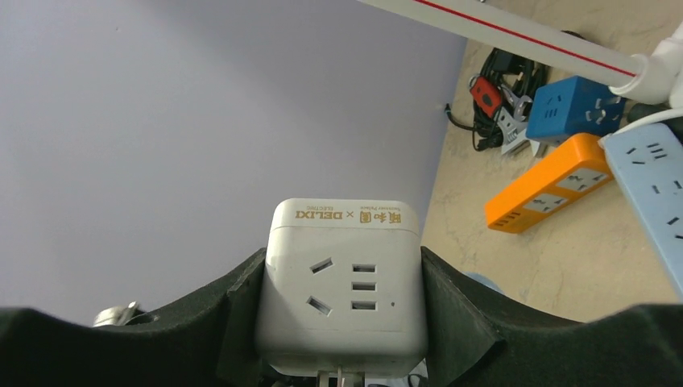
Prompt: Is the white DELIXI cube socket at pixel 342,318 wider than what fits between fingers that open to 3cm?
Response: Yes.

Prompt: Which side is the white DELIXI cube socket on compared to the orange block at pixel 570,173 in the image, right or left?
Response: Left.

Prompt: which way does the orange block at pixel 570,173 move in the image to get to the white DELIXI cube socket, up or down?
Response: Down.

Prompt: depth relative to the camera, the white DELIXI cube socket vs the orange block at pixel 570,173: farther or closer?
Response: Closer.

